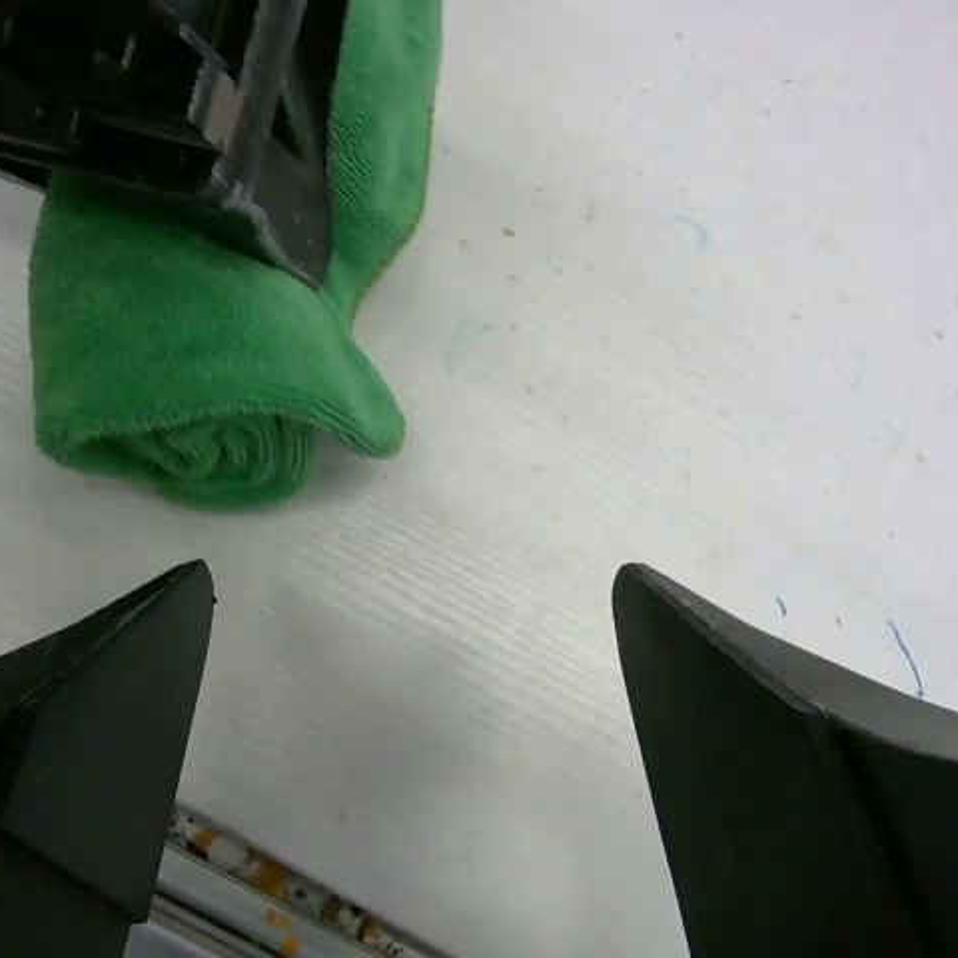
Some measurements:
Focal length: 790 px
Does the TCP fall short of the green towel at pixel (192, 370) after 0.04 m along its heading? No.
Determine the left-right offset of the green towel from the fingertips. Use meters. Left 0.040 m.
